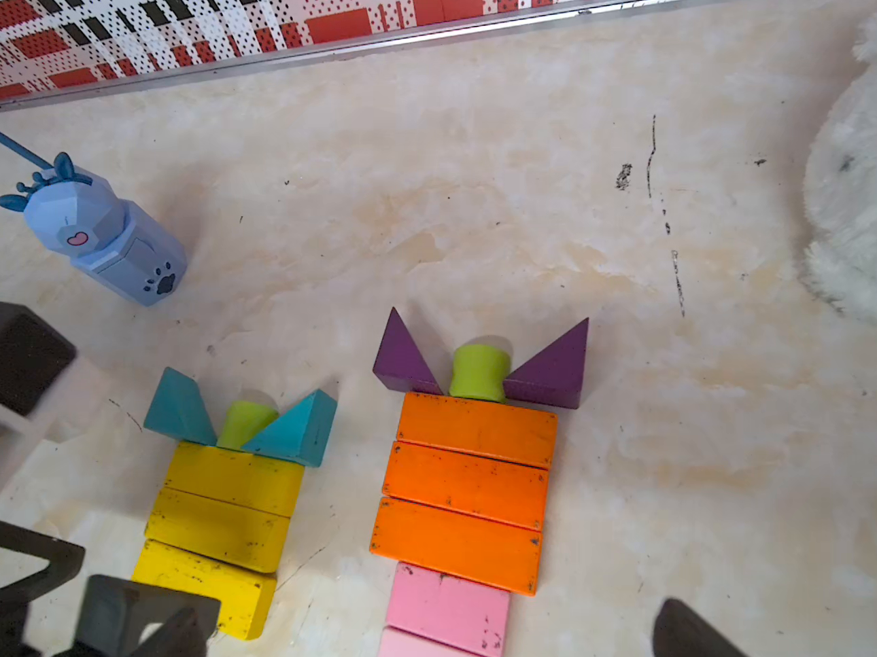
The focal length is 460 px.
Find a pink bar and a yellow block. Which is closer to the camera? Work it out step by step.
Pink bar: at (446, 609), depth: about 22.9 cm
Yellow block: at (169, 566), depth: about 27.6 cm
Comparison: 22.9 < 27.6
Closer to the camera: pink bar
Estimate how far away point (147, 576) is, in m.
0.278
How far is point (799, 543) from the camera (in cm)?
21.6
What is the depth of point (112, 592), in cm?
15.9
